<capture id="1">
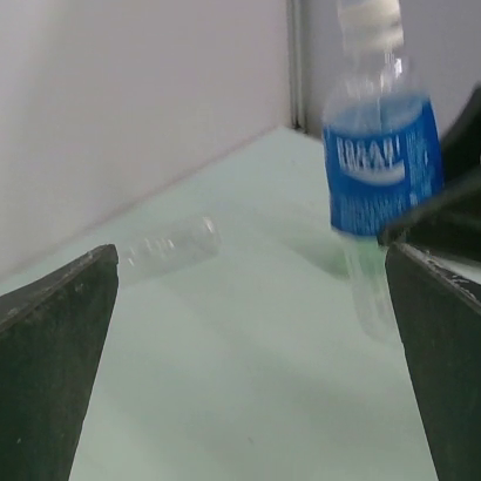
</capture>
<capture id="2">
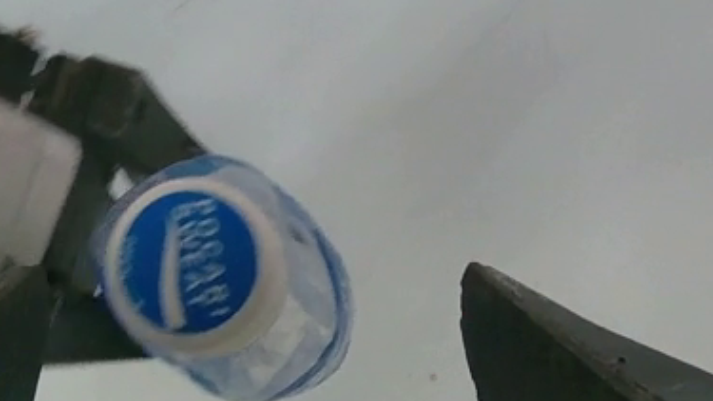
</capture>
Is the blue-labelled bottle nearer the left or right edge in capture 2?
left
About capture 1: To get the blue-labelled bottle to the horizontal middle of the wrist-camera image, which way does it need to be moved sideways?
left
